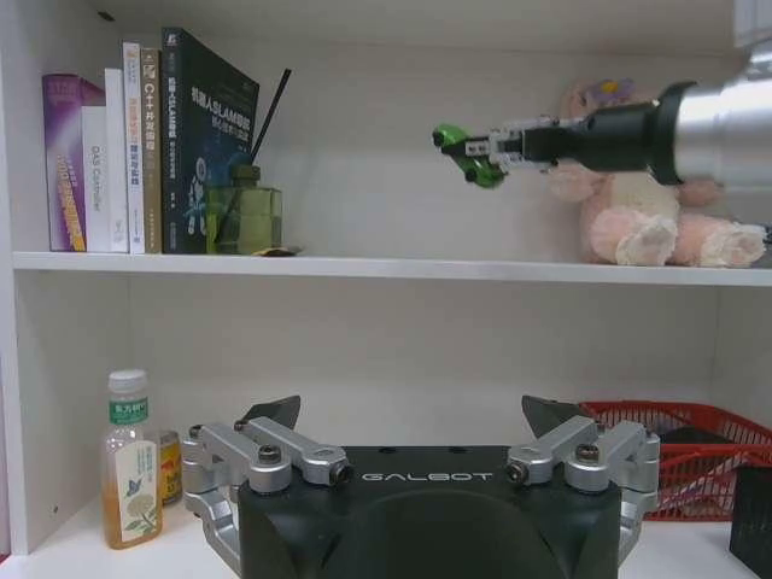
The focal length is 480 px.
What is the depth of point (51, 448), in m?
0.572
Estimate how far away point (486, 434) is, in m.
0.786
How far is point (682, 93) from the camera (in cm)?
30.0
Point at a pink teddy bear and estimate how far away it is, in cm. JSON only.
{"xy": [633, 223], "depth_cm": 55.8}
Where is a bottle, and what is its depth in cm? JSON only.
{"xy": [129, 449], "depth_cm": 54.3}
